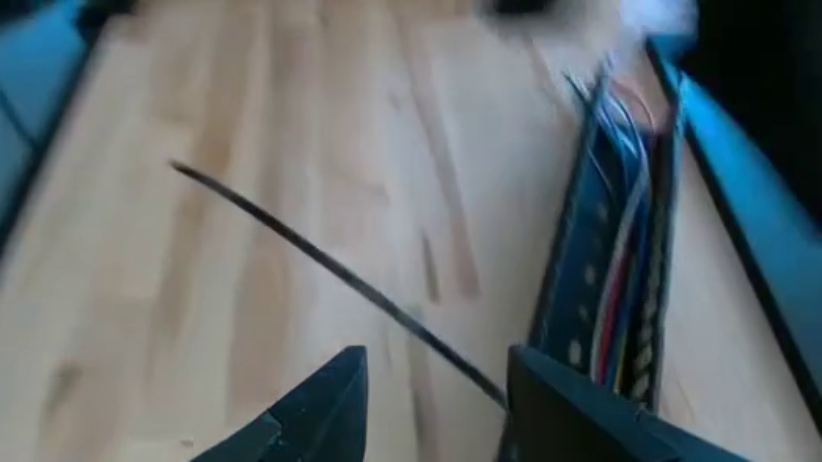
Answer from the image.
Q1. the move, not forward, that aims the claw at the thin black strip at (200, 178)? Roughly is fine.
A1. The move is 139 mm to the left and 3 mm up.

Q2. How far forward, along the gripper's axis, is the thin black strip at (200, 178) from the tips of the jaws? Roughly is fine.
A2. Still 245 mm.

